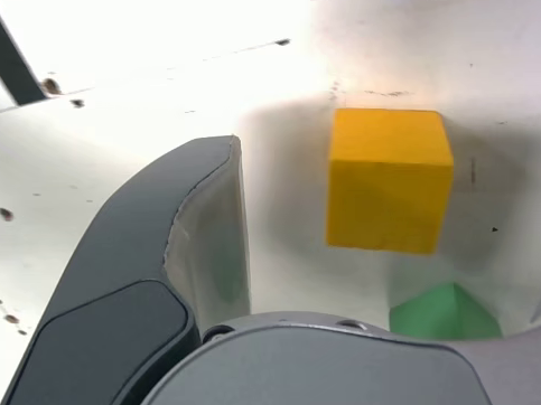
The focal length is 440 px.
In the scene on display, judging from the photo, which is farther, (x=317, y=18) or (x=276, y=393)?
(x=317, y=18)

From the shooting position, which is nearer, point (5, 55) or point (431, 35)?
point (431, 35)

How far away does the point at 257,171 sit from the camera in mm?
205

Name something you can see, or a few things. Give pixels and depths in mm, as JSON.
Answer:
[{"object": "yellow cube", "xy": [389, 180], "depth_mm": 146}, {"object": "green cube", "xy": [446, 314], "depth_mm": 219}]

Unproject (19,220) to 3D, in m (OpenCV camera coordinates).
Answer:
(-0.153, 0.011, 0.256)

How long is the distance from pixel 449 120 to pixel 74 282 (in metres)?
0.153

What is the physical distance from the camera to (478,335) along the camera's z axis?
0.713ft

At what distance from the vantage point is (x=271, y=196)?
0.699 ft

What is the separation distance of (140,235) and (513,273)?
0.196m

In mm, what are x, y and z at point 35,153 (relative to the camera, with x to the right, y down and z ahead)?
(-125, -26, 221)

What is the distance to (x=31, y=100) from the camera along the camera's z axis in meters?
0.201

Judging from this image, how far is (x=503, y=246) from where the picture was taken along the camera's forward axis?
20.9 cm

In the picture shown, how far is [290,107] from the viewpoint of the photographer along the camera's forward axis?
183 millimetres

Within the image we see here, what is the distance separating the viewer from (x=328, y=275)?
0.786 ft

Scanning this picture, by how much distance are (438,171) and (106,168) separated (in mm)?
158

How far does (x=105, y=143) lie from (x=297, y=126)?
95 millimetres

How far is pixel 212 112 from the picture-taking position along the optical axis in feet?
0.623

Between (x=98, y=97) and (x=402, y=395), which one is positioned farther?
(x=98, y=97)
